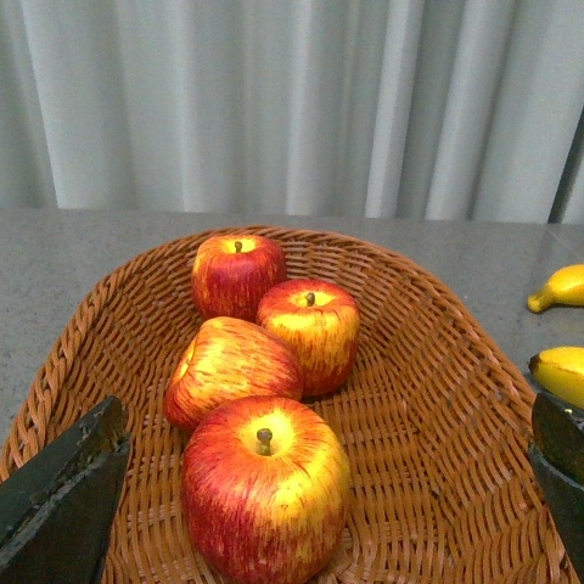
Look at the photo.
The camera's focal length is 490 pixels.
Question: Would the apple basket @ (428, 416) remain out ahead of the end effector after it moves 30 cm forward? Yes or no?
Answer: no

Question: distance from camera to the red apple @ (236, 268) in centimetres? Roughly is fine.
Answer: 32

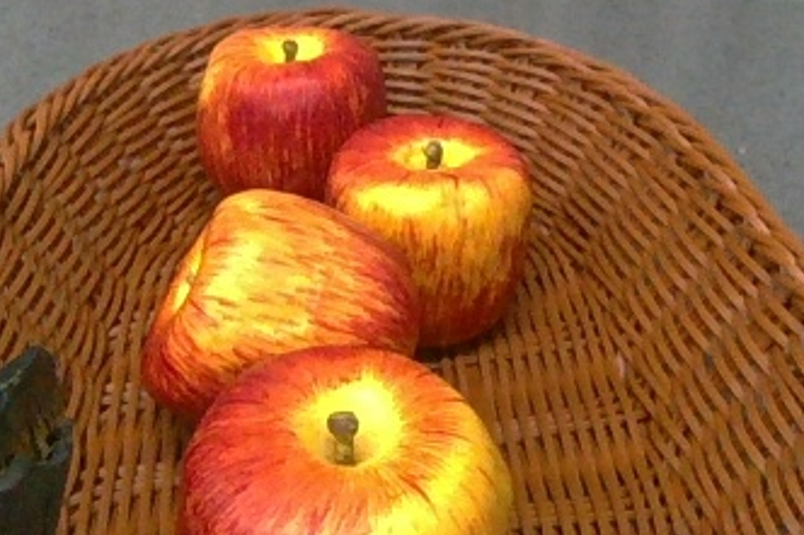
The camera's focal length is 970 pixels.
Question: Would the apple basket @ (667, 388) remain out ahead of the end effector after it moves 10 cm forward? Yes or no?
Answer: yes

Question: distance from camera to the red apple @ (284, 93) in centimetres? Roughly is fine.
Answer: 33

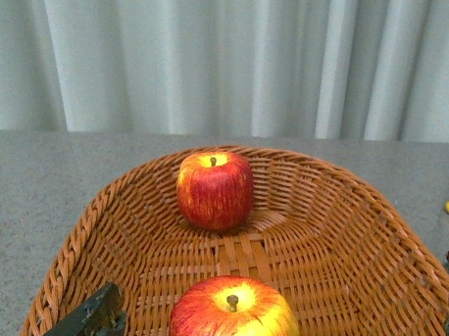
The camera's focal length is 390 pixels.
Question: Would the apple basket @ (323, 237) remain out ahead of the end effector after it moves 9.6 cm forward? Yes or no?
Answer: yes

Question: distance from camera to the red apple @ (216, 184) in centimetres? Roughly is fine.
Answer: 32

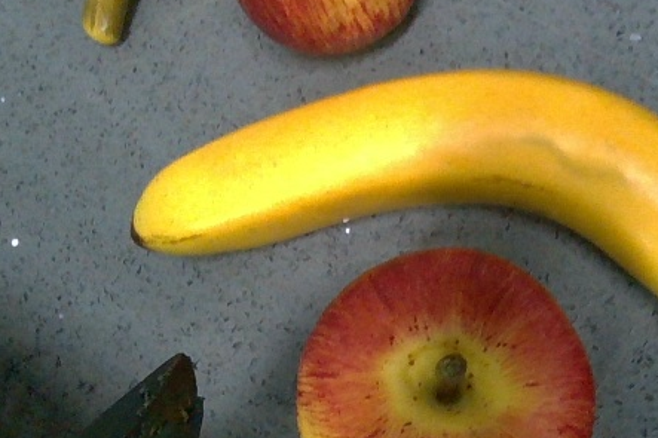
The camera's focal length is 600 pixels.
Question: Would the banana @ (559, 149) remain out ahead of the end effector after it moves 10 cm forward? Yes or no?
Answer: no

